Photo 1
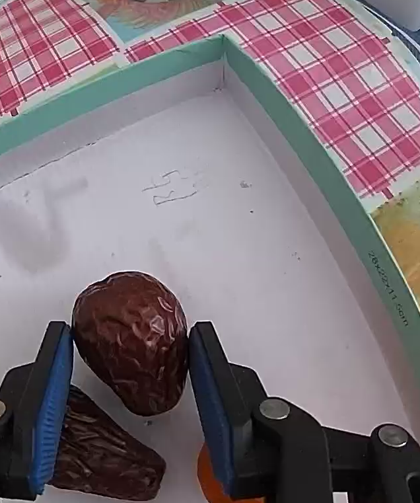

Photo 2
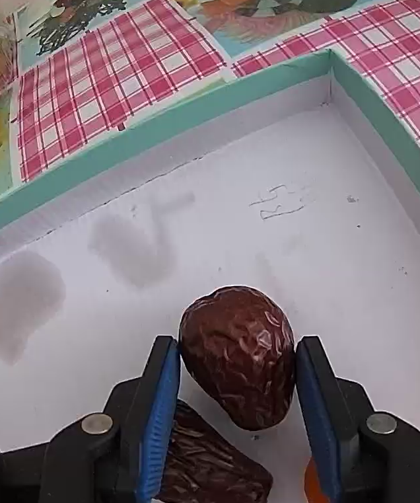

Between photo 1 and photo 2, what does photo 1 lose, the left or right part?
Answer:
left
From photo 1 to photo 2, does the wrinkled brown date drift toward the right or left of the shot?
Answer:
right
